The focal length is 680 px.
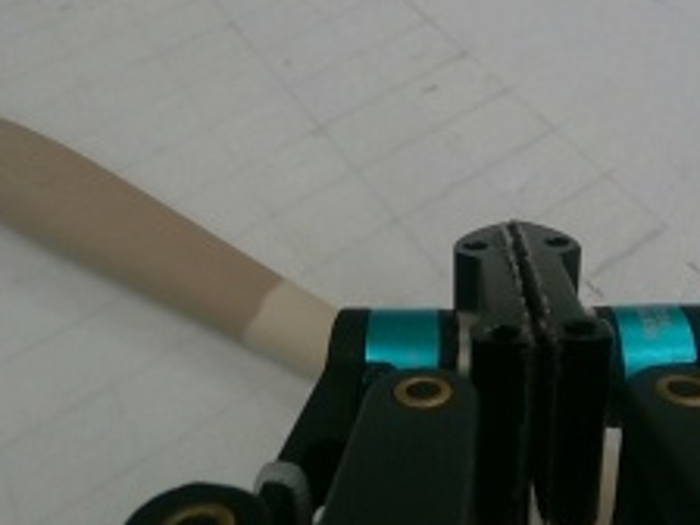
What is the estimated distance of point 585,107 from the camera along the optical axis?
0.17 metres

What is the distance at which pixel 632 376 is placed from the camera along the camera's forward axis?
0.07 m

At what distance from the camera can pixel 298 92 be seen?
0.19 meters

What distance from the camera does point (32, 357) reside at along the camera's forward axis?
0.507ft

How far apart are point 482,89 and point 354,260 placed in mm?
62

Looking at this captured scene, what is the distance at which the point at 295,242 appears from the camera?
0.523ft

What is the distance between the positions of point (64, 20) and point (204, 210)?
104 mm

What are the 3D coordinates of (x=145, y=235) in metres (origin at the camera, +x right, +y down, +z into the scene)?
(-0.042, -0.006, 0.149)

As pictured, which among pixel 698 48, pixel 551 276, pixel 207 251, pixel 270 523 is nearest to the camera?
pixel 270 523

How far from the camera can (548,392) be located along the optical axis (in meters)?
0.07

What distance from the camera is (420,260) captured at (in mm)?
150

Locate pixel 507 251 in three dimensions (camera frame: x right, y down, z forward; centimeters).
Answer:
(2.2, -0.1, 9.2)

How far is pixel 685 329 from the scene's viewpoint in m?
0.07

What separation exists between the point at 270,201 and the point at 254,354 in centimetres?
4.1

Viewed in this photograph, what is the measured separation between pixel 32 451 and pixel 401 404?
0.335ft

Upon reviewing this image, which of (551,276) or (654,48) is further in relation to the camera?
(654,48)

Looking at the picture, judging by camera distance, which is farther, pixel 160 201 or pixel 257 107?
pixel 257 107

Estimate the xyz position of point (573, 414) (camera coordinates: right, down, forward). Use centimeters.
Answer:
(2.5, 1.7, 7.2)

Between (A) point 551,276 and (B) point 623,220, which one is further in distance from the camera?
(B) point 623,220

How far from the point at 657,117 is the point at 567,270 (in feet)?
0.31

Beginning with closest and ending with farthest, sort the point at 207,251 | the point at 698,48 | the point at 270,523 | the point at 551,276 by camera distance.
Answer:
the point at 270,523 → the point at 551,276 → the point at 207,251 → the point at 698,48

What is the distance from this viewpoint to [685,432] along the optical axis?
6.0 centimetres
